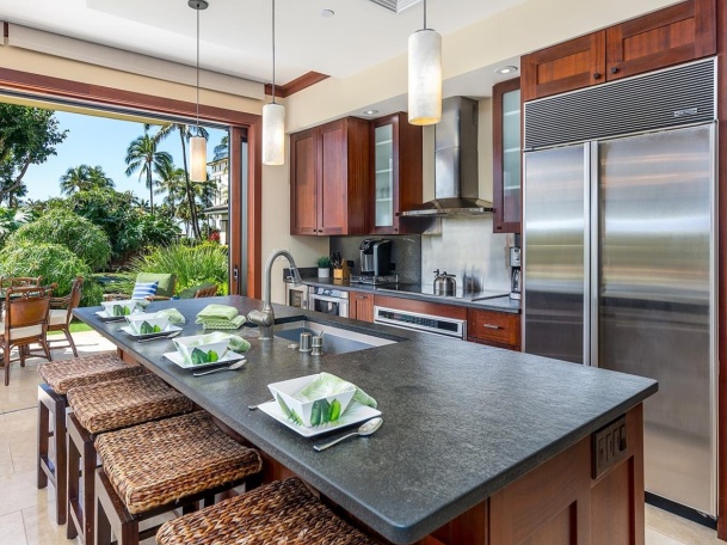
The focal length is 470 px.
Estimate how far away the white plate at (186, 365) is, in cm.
157.2
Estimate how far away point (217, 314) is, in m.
2.215
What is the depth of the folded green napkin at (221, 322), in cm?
216.4
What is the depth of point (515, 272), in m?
3.424
